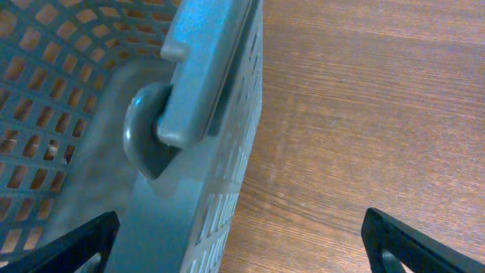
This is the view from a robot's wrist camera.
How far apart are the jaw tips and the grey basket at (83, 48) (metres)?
Approximately 0.332 metres.
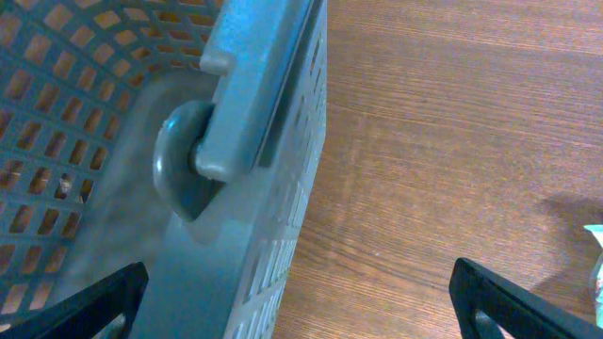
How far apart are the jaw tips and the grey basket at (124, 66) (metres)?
Approximately 0.357 metres.
